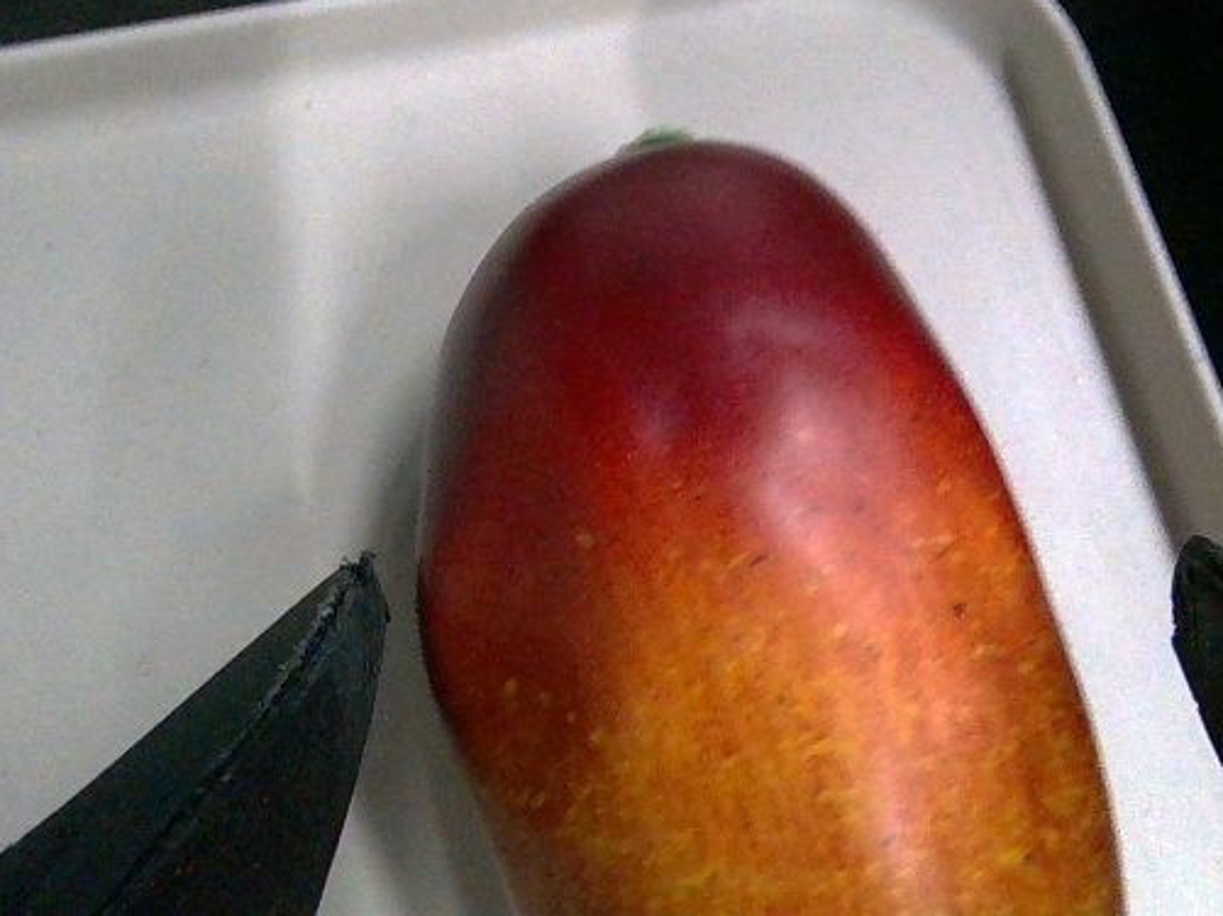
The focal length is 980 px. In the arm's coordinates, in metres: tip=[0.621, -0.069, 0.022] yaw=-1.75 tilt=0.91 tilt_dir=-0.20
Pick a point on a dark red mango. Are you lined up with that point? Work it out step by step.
Dark red mango: pixel (748, 572)
Spot straight below the gripper: (771, 573)
Error right in the image ≈ -0.004 m
Error up in the image ≈ -0.003 m
Image right, in the arm's axes = (cos(yaw), sin(yaw)) = (cos(-1.75), sin(-1.75)) = (-0.178, -0.984)
Image up, in the arm's axes = (-sin(yaw), cos(yaw)) = (0.984, -0.178)
Move = error right * image right + error up * image up = -0.004 * (-0.178, -0.984) + (-0.003) * (0.984, -0.178) = (-0.002, 0.004) m
Goal = tip + move = (0.621, -0.069) + (-0.002, 0.004) = (0.619, -0.065) m
Length of the move = sqrt((-0.002)^2 + 0.004^2) = 0.004 m
Lined up (within 0.02 m)? 0.004 < 0.02, so yes
